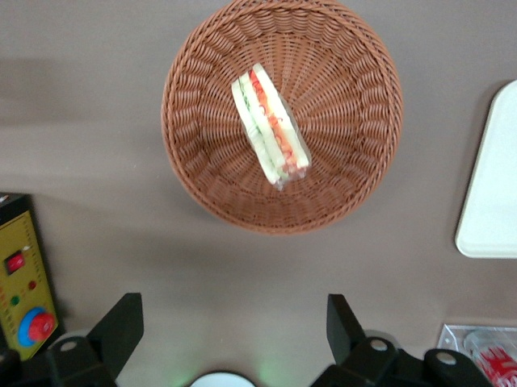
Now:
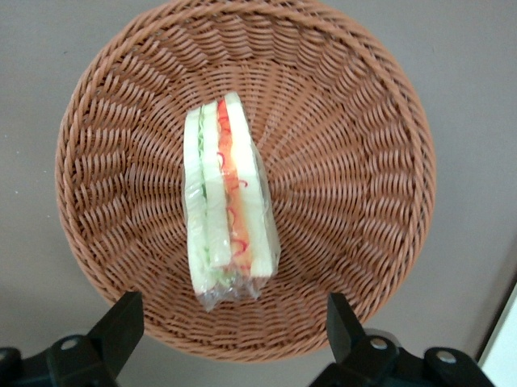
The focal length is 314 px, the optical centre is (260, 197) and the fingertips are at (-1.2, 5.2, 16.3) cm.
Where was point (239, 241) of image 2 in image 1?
[286, 151]
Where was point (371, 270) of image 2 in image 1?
[373, 155]
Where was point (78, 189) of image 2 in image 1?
[179, 151]
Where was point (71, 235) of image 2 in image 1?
[183, 179]
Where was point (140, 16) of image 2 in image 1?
[191, 33]
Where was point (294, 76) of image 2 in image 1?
[293, 39]
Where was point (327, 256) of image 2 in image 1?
[343, 155]
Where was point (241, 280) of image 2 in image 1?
[293, 171]
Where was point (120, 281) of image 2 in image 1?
[218, 201]
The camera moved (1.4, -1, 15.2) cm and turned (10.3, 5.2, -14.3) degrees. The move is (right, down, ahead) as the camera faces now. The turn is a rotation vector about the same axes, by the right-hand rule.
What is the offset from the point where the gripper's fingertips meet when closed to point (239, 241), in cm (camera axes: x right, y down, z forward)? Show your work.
Same point in image 1: (286, 151)
Lens distortion: small
With the camera's turn undone = (286, 151) rotated by (-10.3, -5.2, 14.3) degrees = (261, 212)
Parallax in y = 212 - 241 = -29 px
Pixels from centre = 212 - 197 = 15 px
Depth = (focal length × move down - pixels from centre × move ahead) / parallax = (314 × (-1) - 15 × 15.2) / (-29) = (-314 - 228) / (-29) = -542 / (-29) = 18.7 cm
Right of the camera = (x - centre x) × depth / focal length = (239 - 260) × 18.7 / 314 = -1.3 cm
Down from the camera = (y - centre y) × depth / focal length = (241 - 197) × 18.7 / 314 = 2.6 cm
From the fingertips = (right, down, depth) - fingertips = (-1.3, 2.6, 18.7) - (-1.2, 5.2, 16.3) = (-0.1, -2.6, 2.4) cm
Between the fingers? no
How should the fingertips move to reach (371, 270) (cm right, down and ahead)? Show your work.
Same point in image 1: (373, 155)
Lens distortion: small
With the camera's turn undone = (373, 155) rotated by (-10.3, -5.2, 14.3) degrees = (342, 236)
Parallax in y = 236 - 270 = -34 px
Pixels from centre = 236 - 197 = 39 px
Depth = (focal length × move down - pixels from centre × move ahead) / parallax = (314 × (-1) - 39 × 15.2) / (-34) = (-314 - 592.8) / (-34) = -906.8 / (-34) = 26.7 cm
Right of the camera = (x - centre x) × depth / focal length = (371 - 260) × 26.7 / 314 = 9.4 cm
Down from the camera = (y - centre y) × depth / focal length = (270 - 197) × 26.7 / 314 = 6.2 cm
From the fingertips = (right, down, depth) - fingertips = (9.4, 6.2, 26.7) - (-1.2, 5.2, 16.3) = (10.6, 1.0, 10.4) cm
Between the fingers? no
